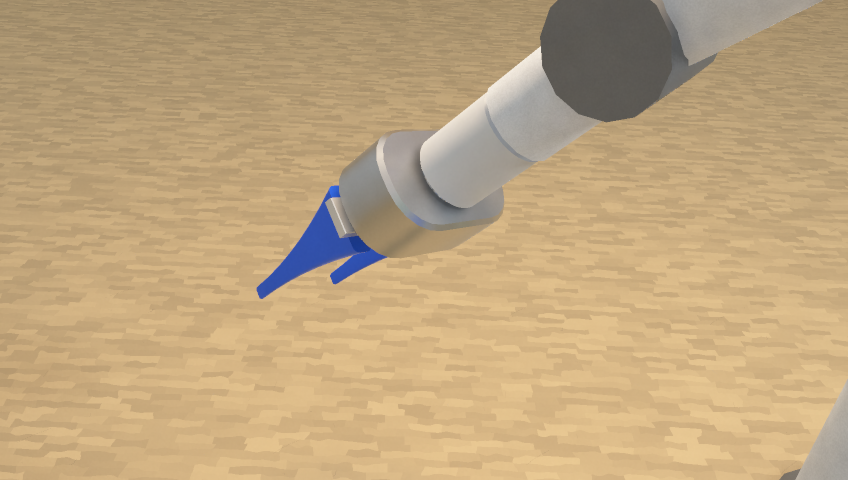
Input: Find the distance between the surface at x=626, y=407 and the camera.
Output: 74.8cm
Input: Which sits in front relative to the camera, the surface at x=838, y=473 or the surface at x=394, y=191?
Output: the surface at x=838, y=473
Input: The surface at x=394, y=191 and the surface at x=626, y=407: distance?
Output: 42.9cm
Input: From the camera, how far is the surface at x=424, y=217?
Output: 41.2cm
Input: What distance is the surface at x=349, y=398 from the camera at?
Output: 74.2cm
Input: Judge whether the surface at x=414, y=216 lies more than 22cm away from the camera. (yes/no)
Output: yes
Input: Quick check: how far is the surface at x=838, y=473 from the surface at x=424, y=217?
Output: 21.0cm
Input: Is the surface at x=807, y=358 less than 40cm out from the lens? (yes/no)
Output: no
